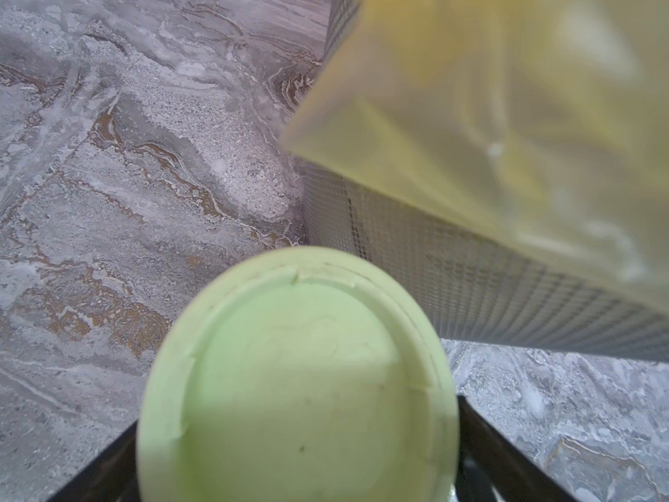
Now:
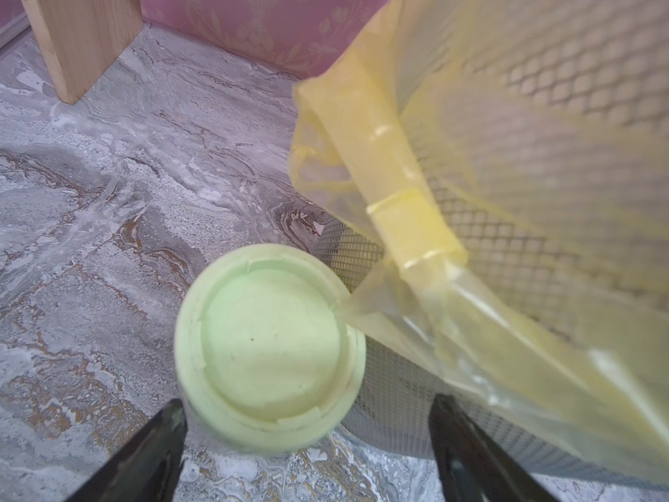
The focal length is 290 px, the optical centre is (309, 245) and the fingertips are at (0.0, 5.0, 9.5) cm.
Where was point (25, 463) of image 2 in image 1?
[56, 363]
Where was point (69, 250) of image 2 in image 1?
[45, 157]
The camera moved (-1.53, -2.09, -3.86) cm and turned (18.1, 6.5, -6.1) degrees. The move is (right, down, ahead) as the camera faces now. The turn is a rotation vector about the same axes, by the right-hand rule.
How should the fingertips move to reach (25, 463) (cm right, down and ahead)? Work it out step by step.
Same point in image 1: (56, 363)
Lens distortion: small
Without the rotation = (56, 363) rotated by (-18.1, -6.5, 6.1) degrees = (-96, 475)
Parallax in x = -96 - 25 = -121 px
Pixels from centre = -96 - 309 = -405 px
Depth = (focal length * move right - pixels from centre * move ahead) / parallax = (290 * (-1.53) - (-405) * (-3.86)) / (-121) = (-443.7 - 1563.3) / (-121) = -2007 / (-121) = 16.6 cm
Right of the camera ~ -16.3 cm
Down from the camera ~ 11.7 cm
Offset = (right, down, depth) - fingertips = (-16.3, 11.7, 16.6) - (0.0, 5.0, 9.5) = (-16.3, 6.7, 7.1) cm
Is that point where the fingertips would close? no
